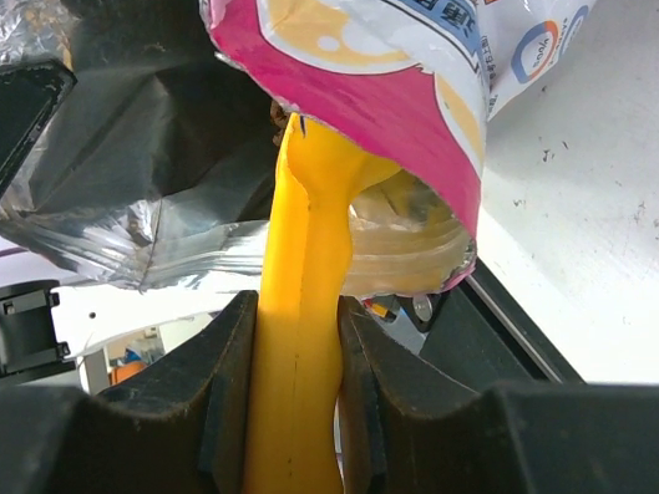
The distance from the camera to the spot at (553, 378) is 36 cm.
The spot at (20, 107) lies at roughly 18 cm from the camera.
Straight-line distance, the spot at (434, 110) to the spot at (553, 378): 31 cm.
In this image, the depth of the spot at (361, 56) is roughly 11 cm.
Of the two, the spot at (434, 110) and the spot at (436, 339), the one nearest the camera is the spot at (434, 110).
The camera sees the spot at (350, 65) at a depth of 11 cm.
